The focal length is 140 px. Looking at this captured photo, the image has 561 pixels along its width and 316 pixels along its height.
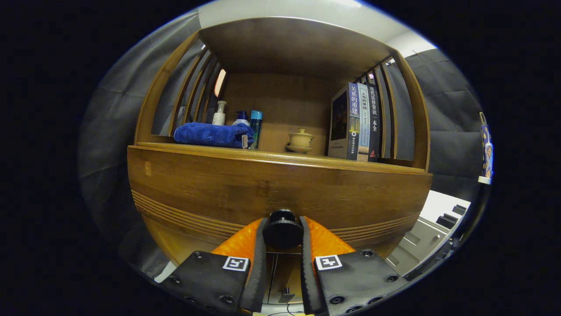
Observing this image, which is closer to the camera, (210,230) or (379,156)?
(210,230)

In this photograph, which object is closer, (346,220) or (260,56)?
(346,220)

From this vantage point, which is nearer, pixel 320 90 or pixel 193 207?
pixel 193 207

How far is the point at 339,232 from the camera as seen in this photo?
6.78 inches

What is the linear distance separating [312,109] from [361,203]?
19.91 inches

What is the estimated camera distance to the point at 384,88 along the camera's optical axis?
324 mm

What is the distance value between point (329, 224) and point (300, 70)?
63.6 cm

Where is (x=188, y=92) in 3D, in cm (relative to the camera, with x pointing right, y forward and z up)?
(-29.3, 31.2, 24.8)

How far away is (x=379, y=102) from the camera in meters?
0.340

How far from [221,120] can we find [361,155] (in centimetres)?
50.5

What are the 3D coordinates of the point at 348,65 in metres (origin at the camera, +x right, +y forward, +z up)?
(0.246, 0.378, 0.431)

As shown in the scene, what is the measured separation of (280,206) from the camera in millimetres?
164

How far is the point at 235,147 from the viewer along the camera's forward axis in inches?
12.29

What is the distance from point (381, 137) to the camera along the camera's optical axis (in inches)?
13.59

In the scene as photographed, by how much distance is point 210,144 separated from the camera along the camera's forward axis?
0.948 ft

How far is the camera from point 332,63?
39.7 centimetres

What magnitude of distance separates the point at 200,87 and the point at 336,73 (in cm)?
53.8

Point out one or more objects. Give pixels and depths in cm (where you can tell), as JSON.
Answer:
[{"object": "teal-capped bottle", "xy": [255, 128]}, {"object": "lidded beige teacup", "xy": [300, 140], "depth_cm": 47.3}, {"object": "wooden countertop", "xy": [280, 159]}, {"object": "pale pump bottle", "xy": [218, 113], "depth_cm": 48.9}, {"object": "folded blue towel", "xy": [212, 134], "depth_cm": 28.6}]
